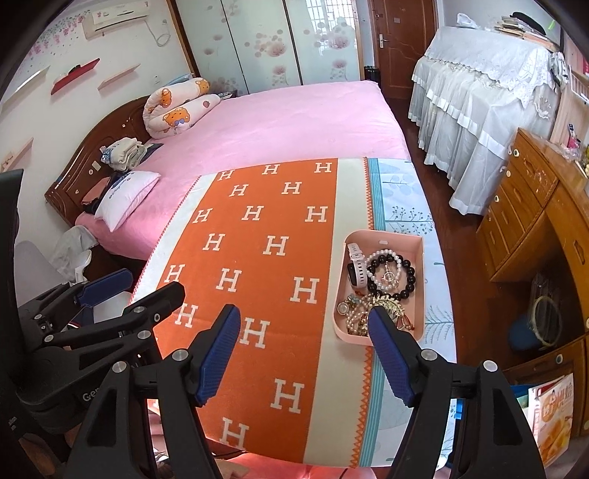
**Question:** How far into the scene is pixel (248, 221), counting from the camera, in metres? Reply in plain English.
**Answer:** Measured from the camera, pixel (248, 221) is 0.595 metres away.

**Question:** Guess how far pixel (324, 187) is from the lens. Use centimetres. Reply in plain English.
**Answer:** Looking through the camera, pixel (324, 187) is about 62.1 centimetres away.

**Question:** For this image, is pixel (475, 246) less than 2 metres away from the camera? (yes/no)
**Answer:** yes

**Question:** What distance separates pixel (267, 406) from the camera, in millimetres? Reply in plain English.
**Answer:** The distance from the camera to pixel (267, 406) is 305 millimetres.

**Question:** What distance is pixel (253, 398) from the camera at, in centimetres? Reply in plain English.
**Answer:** From the viewpoint of this photo, pixel (253, 398) is 31.8 centimetres away.

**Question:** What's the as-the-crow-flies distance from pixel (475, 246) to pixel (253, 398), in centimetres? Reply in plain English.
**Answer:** Measured point to point, pixel (475, 246) and pixel (253, 398) are 158.7 centimetres apart.

